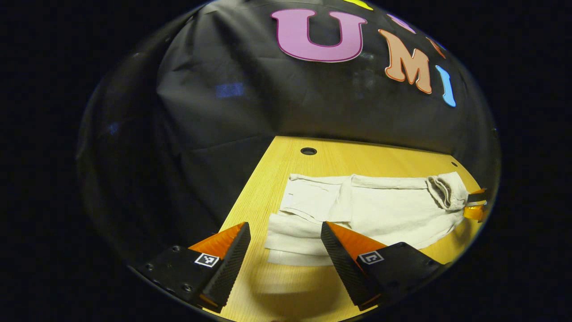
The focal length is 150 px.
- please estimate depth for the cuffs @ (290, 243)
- Roughly 17.1 cm from the viewpoint.
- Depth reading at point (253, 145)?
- Its depth is about 55.3 cm.
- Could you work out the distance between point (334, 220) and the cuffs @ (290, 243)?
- Roughly 8.1 cm in a straight line.
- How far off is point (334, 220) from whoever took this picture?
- It's roughly 20.2 cm from the lens.
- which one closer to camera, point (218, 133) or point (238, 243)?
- The closer one is point (238, 243).
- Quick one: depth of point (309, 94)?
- The depth is 42.9 cm.
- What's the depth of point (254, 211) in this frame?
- Depth: 23.4 cm.
